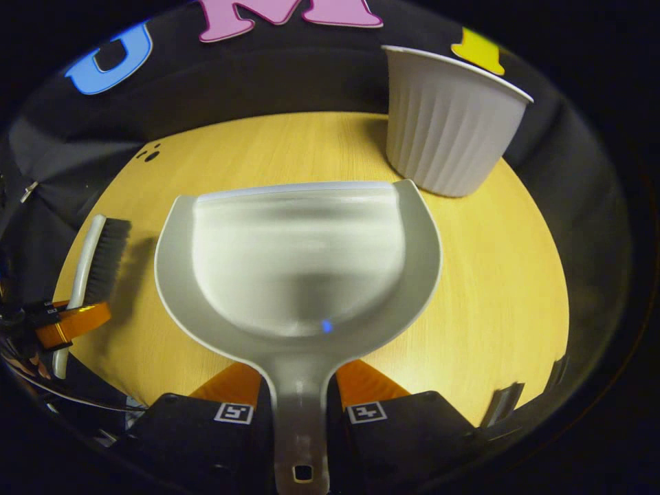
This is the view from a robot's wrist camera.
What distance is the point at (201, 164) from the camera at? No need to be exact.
About 391 millimeters

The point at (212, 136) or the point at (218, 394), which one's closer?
The point at (218, 394)

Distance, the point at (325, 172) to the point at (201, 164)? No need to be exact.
About 282 millimeters

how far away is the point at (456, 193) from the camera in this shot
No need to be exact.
About 299 millimeters

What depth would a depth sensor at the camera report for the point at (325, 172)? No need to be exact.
About 351 millimeters

